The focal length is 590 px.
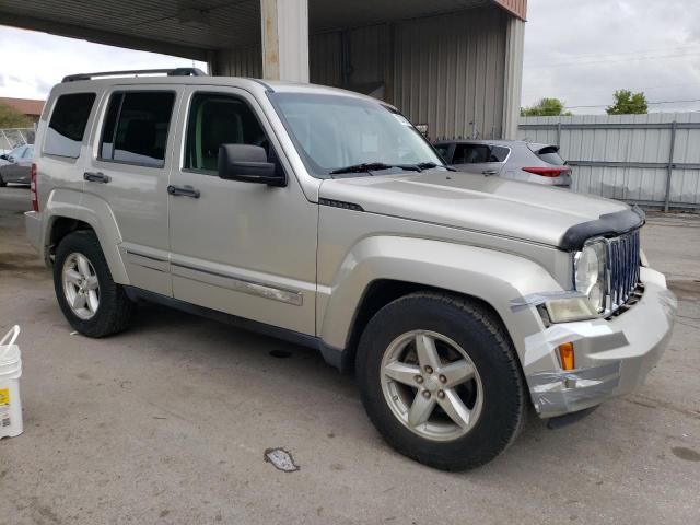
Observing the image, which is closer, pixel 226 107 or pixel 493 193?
pixel 493 193

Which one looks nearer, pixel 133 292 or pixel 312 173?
pixel 312 173

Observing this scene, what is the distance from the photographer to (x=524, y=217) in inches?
110

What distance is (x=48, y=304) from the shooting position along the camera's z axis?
6.00 metres

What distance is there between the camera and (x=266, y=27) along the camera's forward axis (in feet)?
23.8

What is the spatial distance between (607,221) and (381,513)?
1.76 metres

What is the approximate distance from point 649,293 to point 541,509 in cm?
135

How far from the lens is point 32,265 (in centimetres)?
796

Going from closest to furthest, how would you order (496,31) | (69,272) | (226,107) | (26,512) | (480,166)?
(26,512) → (226,107) → (69,272) → (480,166) → (496,31)

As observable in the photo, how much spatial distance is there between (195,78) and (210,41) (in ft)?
49.0

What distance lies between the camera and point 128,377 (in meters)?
4.12

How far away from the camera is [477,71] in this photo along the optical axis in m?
14.3

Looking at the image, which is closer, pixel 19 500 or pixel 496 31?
pixel 19 500

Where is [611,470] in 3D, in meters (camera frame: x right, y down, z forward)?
(1.35, 1.07, 3.06)

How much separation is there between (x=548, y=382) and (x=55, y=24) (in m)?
16.7

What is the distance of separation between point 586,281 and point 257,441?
1918 mm

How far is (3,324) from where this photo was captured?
5363 millimetres

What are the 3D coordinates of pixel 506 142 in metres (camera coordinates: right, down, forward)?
(2.61, -1.99, 9.88)

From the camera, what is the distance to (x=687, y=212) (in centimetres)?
1486

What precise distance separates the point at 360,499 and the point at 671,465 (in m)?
1.67

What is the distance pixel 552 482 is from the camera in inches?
116

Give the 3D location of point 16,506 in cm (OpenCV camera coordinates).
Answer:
(-150, 110, 267)

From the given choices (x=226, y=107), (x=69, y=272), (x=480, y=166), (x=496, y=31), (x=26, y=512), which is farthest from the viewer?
(x=496, y=31)
